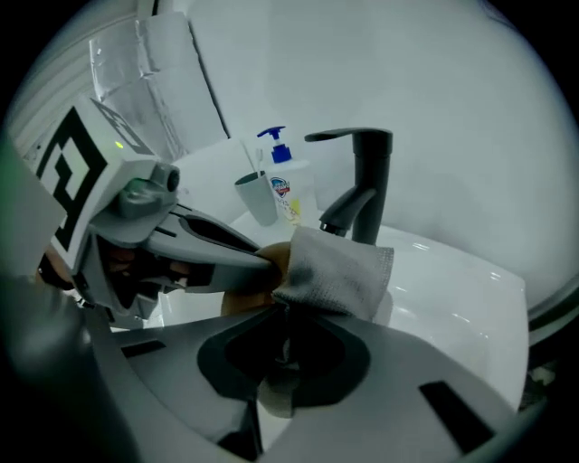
farther from viewpoint the surface at [349, 222] vs the surface at [324, 205]:
surface at [324, 205]
depth order the surface at [183, 164] vs the surface at [324, 112] - farther:
surface at [183, 164]
farther from viewpoint the surface at [369, 290] vs the surface at [324, 148]:
surface at [324, 148]
the surface at [409, 184] distance from lens (m):
0.18
est. distance the surface at [369, 290] to the surface at [324, 148] (m):
0.27
